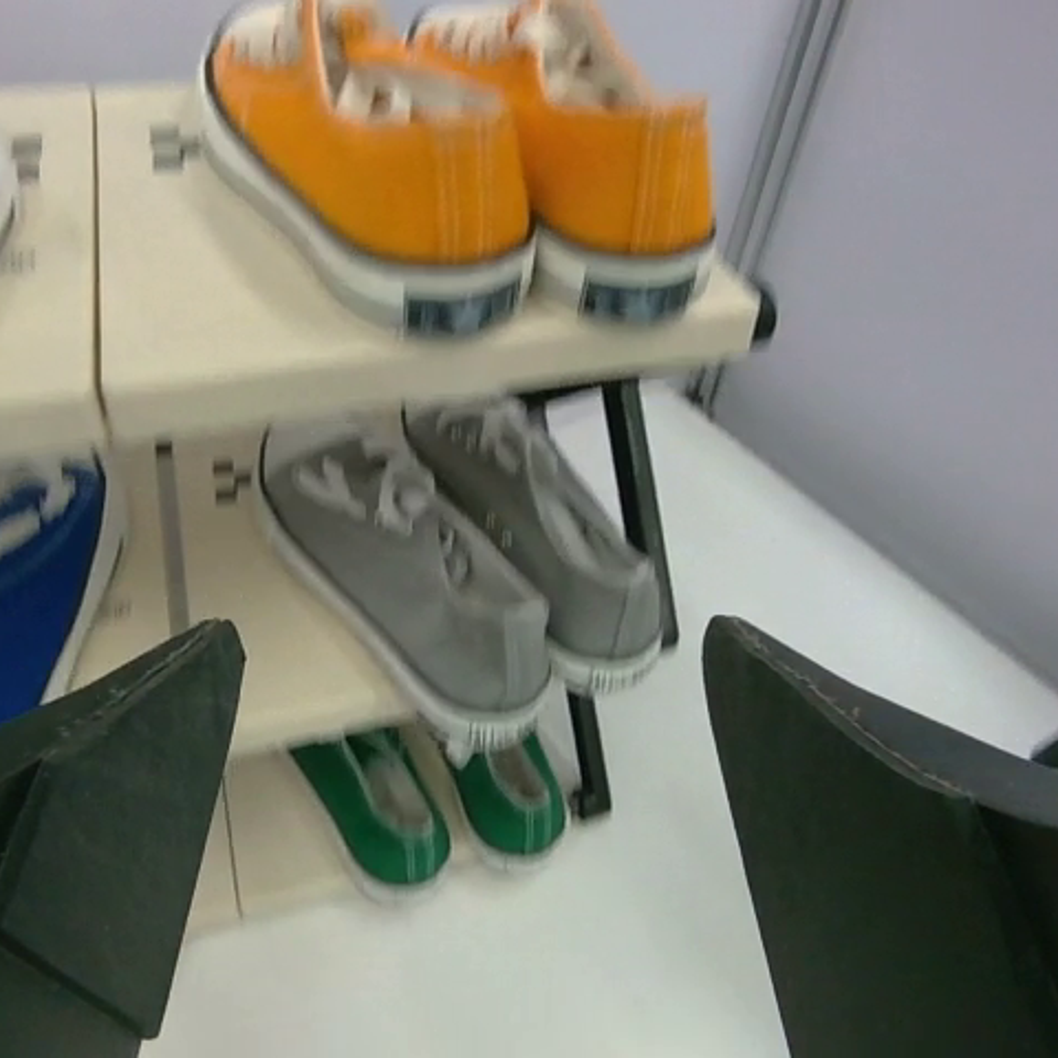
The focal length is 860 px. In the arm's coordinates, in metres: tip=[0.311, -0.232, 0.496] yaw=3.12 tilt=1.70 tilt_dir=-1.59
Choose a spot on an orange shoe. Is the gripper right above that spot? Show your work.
Orange shoe: at (380, 159)
Spot straight below the gripper: below the picture
Offset right in the picture ≈ -0.027 m
Offset up in the picture ≈ 0.159 m
Picture right, in the arm's axes = (cos(yaw), sin(yaw)) = (cos(3.12), sin(3.12)) = (-1.000, 0.022)
Picture up, in the arm's axes = (-sin(yaw), cos(yaw)) = (-0.022, -1.000)
Move = offset right × picture right + offset up × picture up = -0.027 × (-1.000, 0.022) + 0.159 × (-0.022, -1.000) = (0.024, -0.160) m
New position = tip + move = (0.311, -0.232) + (0.024, -0.160) = (0.335, -0.392) m
Distance to move = √(0.024² + (-0.160)²) = 0.162 m
Lined up (within 0.02 m)? 0.162 ≥ 0.02, so no
